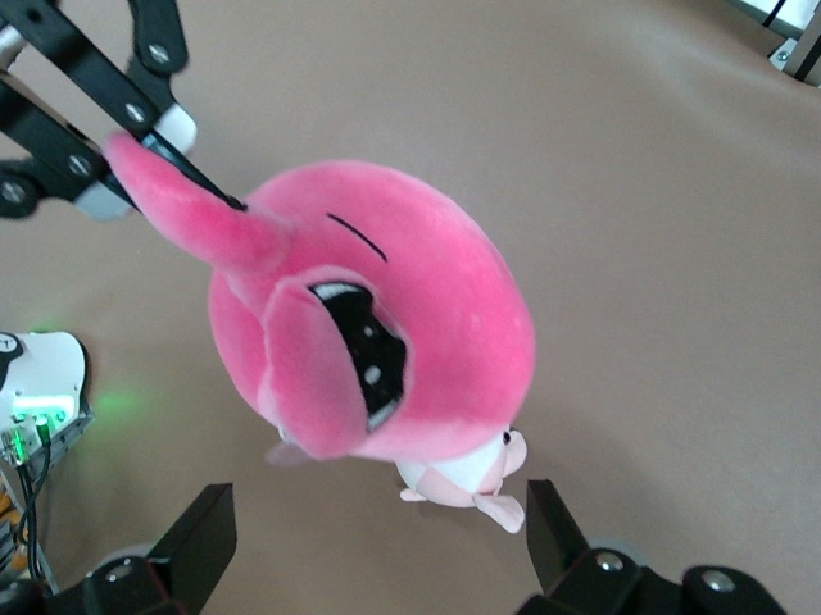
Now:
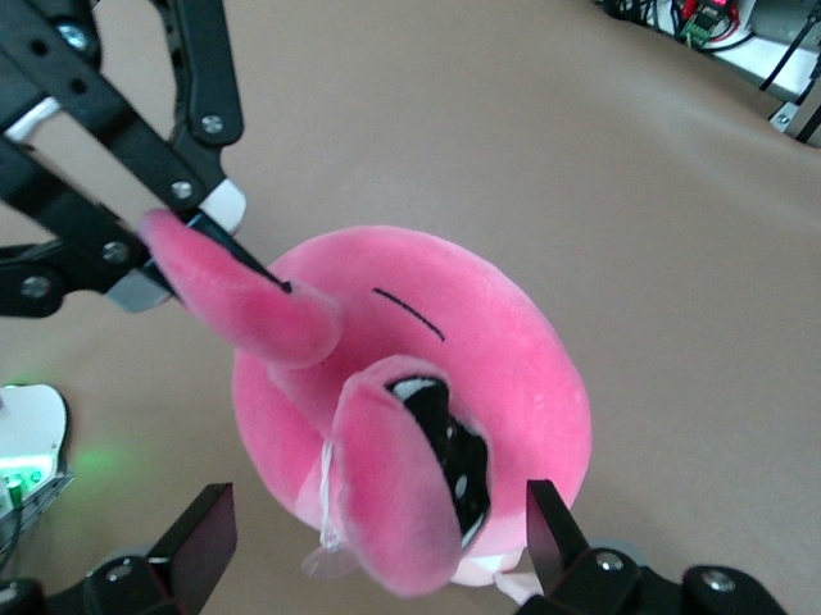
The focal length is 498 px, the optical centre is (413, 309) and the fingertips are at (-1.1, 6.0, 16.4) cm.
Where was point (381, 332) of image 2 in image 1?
[328, 250]
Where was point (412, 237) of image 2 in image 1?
[374, 171]
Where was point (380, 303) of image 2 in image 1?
[330, 226]
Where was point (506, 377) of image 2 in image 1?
[444, 297]
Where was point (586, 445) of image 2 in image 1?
[526, 367]
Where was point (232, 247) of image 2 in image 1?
[185, 167]
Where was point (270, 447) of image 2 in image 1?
[237, 353]
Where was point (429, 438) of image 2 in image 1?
[342, 331]
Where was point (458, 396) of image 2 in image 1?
[386, 306]
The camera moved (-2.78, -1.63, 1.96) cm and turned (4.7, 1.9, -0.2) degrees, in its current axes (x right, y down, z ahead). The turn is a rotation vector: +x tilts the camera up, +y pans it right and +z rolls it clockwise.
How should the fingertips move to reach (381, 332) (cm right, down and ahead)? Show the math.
Match in image 1: (328, 250)
Lens distortion: small
Corrected for the turn = (328, 250) rotated by (-4.7, -1.9, 0.2) degrees = (312, 291)
Shift in x = 312 - 381 = -69 px
Pixels from centre = 312 - 413 = -101 px
Depth = (focal length * move right - pixels from centre * move ahead) / shift = (498 * (-2.78) - (-101) * 1.96) / (-69) = (-1384.44 - (-197.96)) / (-69) = -1186.48 / (-69) = 17.2 cm
Right of the camera = (x - centre x) * depth / focal length = (381 - 413) * 17.2 / 498 = -1.1 cm
Down from the camera = (y - centre y) * depth / focal length = (332 - 309) * 17.2 / 498 = 0.8 cm
Offset = (right, down, depth) - fingertips = (-1.1, 0.8, 17.2) - (-1.1, 6.0, 16.4) = (0.0, -5.2, 0.8) cm
Would the fingertips close on that exact spot? no
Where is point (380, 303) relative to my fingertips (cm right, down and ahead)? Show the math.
Match in image 1: (330, 226)
Lens distortion: small
Corrected for the turn = (330, 226) rotated by (-4.7, -1.9, 0.2) degrees = (314, 267)
Shift in x = 314 - 380 = -66 px
Pixels from centre = 314 - 413 = -99 px
Depth = (focal length * move right - pixels from centre * move ahead) / shift = (498 * (-2.78) - (-99) * 1.96) / (-66) = (-1384.44 - (-194.04)) / (-66) = -1190.4 / (-66) = 18.0 cm
Right of the camera = (x - centre x) * depth / focal length = (380 - 413) * 18.0 / 498 = -1.2 cm
Down from the camera = (y - centre y) * depth / focal length = (303 - 309) * 18.0 / 498 = -0.2 cm
Offset = (right, down, depth) - fingertips = (-1.2, -0.2, 18.0) - (-1.1, 6.0, 16.4) = (-0.1, -6.2, 1.6) cm
Would the fingertips close on that exact spot? no
